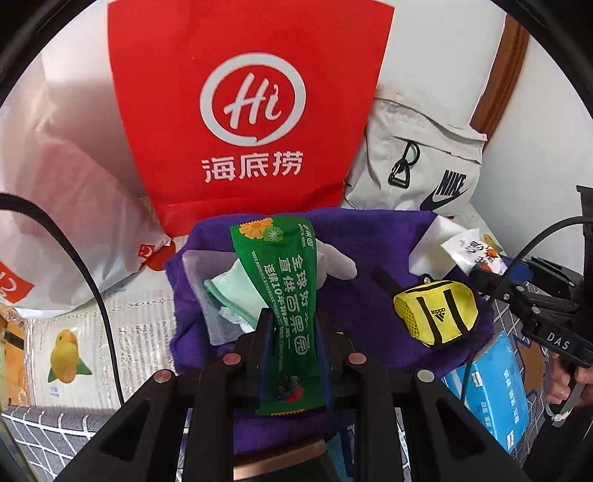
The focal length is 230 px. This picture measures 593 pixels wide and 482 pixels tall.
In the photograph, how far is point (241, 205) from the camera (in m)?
0.238

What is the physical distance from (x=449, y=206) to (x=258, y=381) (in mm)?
402

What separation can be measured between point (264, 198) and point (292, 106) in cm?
10.3

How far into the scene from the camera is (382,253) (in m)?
0.276

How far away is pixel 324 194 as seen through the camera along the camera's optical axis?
259mm

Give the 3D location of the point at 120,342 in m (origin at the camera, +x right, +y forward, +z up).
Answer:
(-0.176, 0.171, -0.086)

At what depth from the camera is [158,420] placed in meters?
0.044

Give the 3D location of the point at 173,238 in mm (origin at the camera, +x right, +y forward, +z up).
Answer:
(-147, 253, 23)

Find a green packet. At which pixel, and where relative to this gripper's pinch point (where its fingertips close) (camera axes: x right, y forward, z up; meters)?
(285, 289), offset (-0.003, -0.009, 0.017)

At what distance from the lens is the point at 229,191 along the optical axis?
219 millimetres

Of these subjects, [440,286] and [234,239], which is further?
[440,286]

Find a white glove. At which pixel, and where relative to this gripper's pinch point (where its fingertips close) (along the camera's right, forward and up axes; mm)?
(339, 261), offset (43, 76, 31)

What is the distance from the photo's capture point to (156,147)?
15.4cm

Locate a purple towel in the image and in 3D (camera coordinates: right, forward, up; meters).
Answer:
(371, 245), at (0.100, 0.279, 0.016)

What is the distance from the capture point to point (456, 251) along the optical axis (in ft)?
0.503

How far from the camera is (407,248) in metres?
0.284

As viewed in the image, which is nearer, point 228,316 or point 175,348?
point 175,348

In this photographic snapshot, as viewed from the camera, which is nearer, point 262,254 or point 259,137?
point 262,254

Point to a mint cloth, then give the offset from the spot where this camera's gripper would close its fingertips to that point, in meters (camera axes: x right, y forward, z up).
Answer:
[234,293], offset (-0.048, 0.052, 0.005)

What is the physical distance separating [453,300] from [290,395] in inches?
9.03

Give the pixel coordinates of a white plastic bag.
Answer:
[67, 208]

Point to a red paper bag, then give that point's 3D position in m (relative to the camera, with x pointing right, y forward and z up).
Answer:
[252,111], at (-0.032, 0.154, 0.118)

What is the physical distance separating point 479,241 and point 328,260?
152mm
